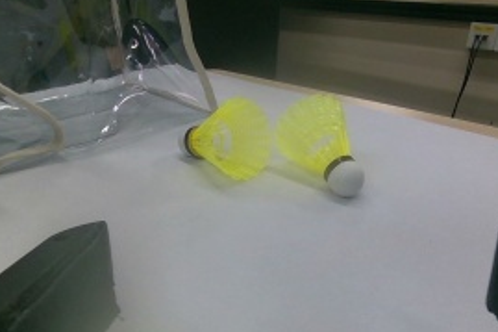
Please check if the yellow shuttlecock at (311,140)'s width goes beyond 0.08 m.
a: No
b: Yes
a: No

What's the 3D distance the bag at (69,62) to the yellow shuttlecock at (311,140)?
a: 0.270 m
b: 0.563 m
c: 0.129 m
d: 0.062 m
a: 0.270 m

